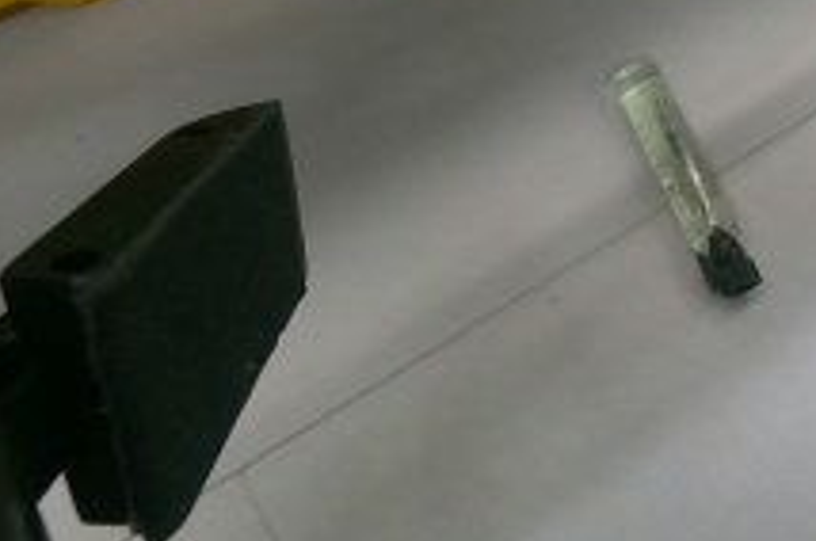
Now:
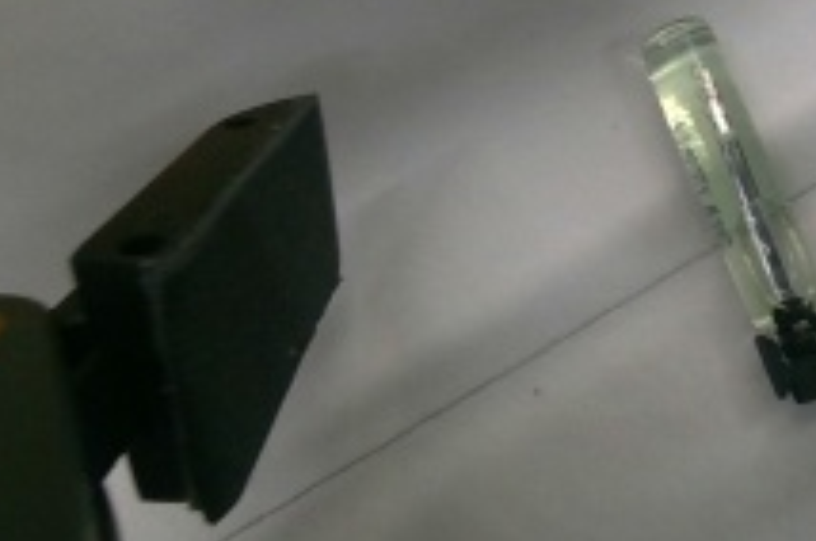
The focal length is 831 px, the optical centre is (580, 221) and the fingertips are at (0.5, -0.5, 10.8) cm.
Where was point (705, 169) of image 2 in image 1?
[658, 155]
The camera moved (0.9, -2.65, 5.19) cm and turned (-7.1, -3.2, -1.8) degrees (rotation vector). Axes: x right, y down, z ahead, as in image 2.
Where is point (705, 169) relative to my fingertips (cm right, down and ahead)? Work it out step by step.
In image 1: (658, 155)
Lens distortion: small
With the camera's turn undone = (658, 155) rotated by (7.1, 3.2, 1.8) degrees = (711, 52)
Parallax in y = 52 − 169 = -117 px
Pixels from centre = 52 − 221 = -169 px
Depth = (focal length × move down − pixels from centre × move ahead) / parallax = (831 × (-2.65) − (-169) × 5.19) / (-117) = (-2202.15 − (-877.11)) / (-117) = -1325.04 / (-117) = 11.3 cm
Right of the camera = (x − centre x) × depth / focal length = (705 − 580) × 11.3 / 831 = 1.7 cm
Down from the camera = (y − centre y) × depth / focal length = (169 − 221) × 11.3 / 831 = -0.7 cm
From the fingertips = (right, down, depth) − fingertips = (1.7, -0.7, 11.3) − (0.5, -0.5, 10.8) = (1.2, -0.2, 0.5) cm
Would closing now pinch that exact spot? maybe
